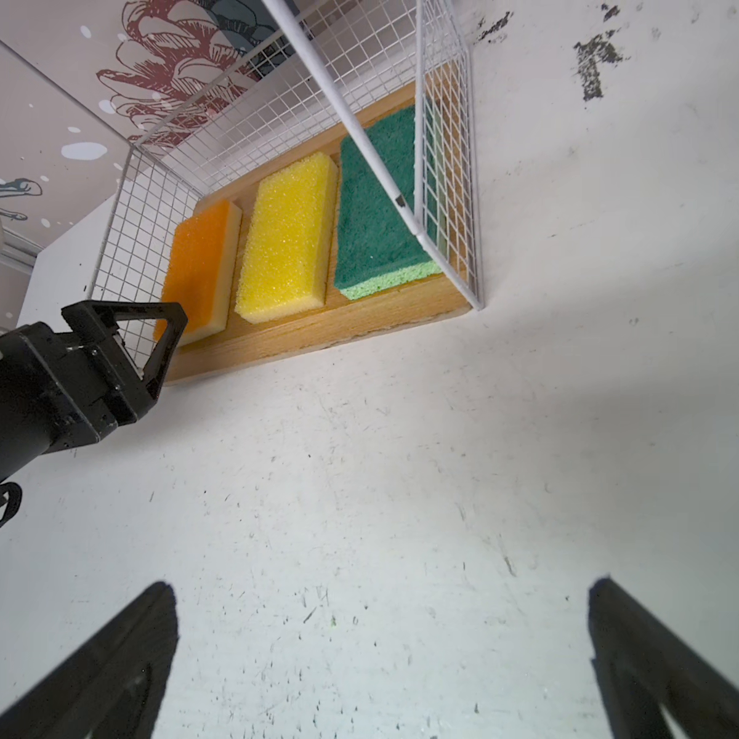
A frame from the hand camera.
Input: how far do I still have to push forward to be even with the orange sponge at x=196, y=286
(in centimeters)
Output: 27.8 centimeters forward.
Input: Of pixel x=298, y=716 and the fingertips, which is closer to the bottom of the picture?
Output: Pixel x=298, y=716 is nearer the bottom of the picture than the fingertips.
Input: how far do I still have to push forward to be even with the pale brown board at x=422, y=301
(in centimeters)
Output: 17.4 centimeters forward.
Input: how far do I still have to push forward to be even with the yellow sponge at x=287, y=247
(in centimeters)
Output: 23.8 centimeters forward.
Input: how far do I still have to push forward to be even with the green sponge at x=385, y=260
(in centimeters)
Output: 18.0 centimeters forward.
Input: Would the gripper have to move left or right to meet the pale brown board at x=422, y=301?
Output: The answer is right.
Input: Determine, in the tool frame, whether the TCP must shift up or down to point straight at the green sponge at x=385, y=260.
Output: For pointing at the green sponge at x=385, y=260, the required vertical shift in the tool frame is up.
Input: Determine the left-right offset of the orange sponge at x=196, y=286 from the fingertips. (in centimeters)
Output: From here, 15.2 centimeters to the left.
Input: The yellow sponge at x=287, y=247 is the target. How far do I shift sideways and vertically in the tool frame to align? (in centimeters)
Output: It's 6.4 centimeters to the left and 2.3 centimeters up.
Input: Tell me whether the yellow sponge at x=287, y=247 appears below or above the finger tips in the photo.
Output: The yellow sponge at x=287, y=247 appears above the finger tips in the photo.
